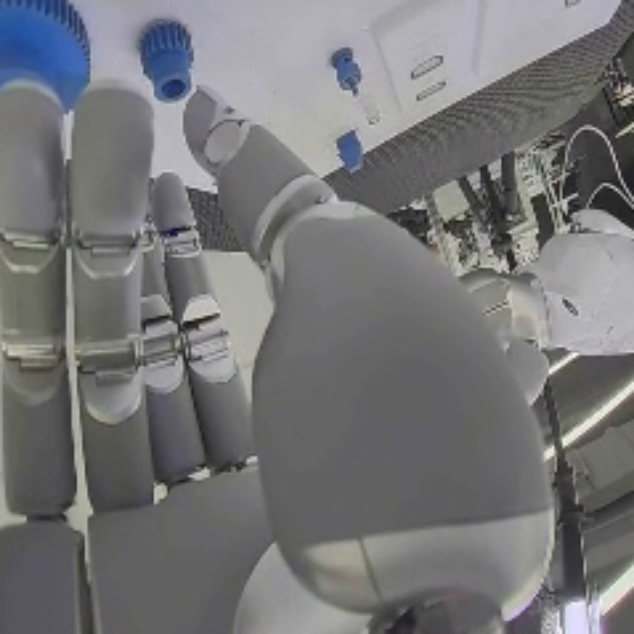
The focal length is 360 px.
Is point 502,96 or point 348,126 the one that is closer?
point 348,126

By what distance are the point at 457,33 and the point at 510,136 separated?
0.378m

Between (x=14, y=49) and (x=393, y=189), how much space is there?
1.662 ft

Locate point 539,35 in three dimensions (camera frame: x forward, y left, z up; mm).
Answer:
(215, -180, 166)

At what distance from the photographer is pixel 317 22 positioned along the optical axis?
0.146 meters

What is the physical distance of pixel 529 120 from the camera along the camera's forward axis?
1.471 feet

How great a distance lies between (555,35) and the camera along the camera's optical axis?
0.219 metres

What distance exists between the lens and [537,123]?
1.547ft

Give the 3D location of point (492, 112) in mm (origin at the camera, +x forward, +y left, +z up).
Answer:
(367, -210, 183)

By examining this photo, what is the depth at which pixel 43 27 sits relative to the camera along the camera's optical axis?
75mm

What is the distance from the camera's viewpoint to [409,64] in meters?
0.201

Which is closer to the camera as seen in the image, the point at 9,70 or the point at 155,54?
the point at 9,70

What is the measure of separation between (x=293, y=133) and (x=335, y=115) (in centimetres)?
3.3

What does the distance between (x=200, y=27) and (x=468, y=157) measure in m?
0.495

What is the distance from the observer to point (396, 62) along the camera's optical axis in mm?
196

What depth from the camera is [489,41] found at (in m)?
0.204

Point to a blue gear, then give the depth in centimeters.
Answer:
(3, 43), 6.9 centimeters
